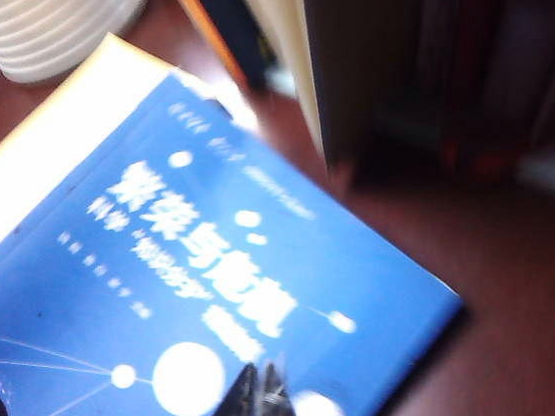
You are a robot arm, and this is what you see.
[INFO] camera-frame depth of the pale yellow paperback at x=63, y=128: 34.9 centimeters
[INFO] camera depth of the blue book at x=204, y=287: 22.1 centimeters
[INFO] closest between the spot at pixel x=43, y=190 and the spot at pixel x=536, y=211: The spot at pixel x=536, y=211
